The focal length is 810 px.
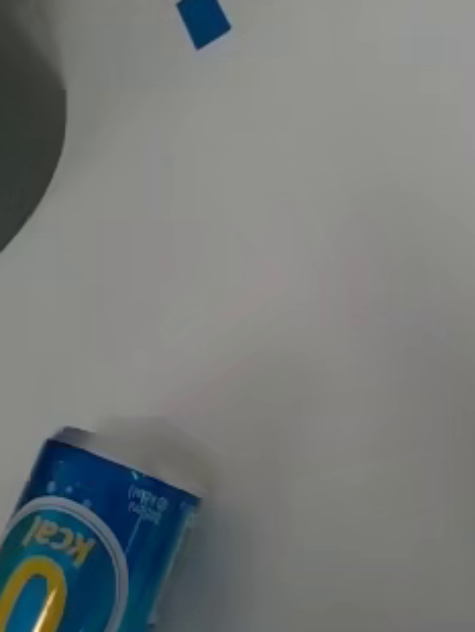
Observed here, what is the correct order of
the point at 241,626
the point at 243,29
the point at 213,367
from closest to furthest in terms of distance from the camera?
the point at 241,626 < the point at 213,367 < the point at 243,29

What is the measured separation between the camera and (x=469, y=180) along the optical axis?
27.7 cm

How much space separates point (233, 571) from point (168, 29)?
25.2cm

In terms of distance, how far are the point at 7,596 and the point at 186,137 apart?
199 mm

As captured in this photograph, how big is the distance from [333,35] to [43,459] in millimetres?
209

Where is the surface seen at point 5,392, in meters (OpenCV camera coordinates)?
(-0.093, 0.030, 0.324)

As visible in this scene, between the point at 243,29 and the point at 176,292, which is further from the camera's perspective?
the point at 243,29

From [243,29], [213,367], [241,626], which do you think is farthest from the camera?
[243,29]

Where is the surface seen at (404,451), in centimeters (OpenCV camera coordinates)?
(5.1, 4.1, 24.7)

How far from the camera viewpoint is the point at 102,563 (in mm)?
223

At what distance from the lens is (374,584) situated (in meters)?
0.235

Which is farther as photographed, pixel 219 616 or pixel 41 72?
pixel 41 72

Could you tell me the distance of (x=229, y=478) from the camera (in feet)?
0.878

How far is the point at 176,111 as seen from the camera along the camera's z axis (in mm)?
352

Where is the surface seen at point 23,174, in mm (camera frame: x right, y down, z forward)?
(-94, -62, 351)

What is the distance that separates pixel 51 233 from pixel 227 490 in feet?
0.489

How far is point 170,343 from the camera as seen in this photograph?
0.987ft

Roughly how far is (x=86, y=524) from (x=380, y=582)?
0.086 meters

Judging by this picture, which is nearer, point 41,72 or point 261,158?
point 261,158

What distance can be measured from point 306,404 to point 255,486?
0.031 m

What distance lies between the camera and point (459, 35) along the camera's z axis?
12.00 inches

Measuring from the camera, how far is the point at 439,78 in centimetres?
30.0

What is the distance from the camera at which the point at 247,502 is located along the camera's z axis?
262 millimetres
